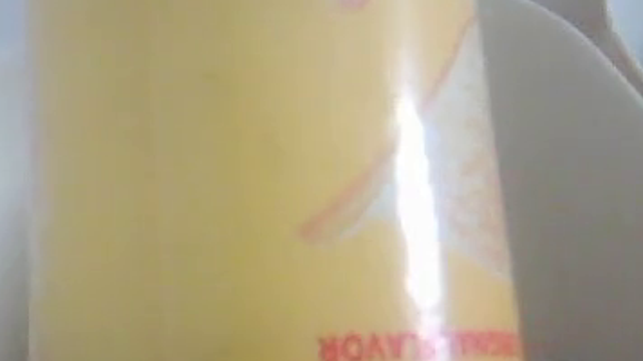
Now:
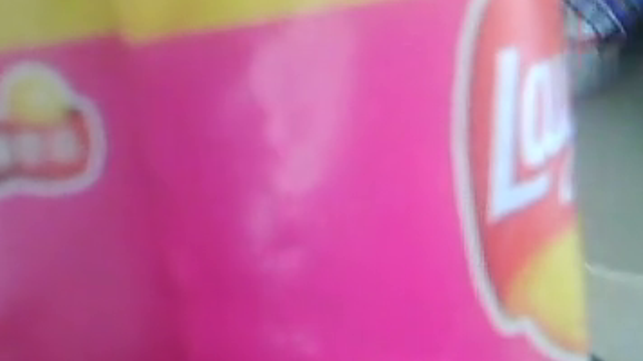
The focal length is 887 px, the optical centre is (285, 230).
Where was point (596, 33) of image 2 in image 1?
out of view
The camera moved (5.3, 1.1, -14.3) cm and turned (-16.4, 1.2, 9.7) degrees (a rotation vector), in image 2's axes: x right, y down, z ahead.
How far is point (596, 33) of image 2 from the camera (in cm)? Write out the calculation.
In image 1: out of view, so can't triangulate
Depth ~ 39.2 cm
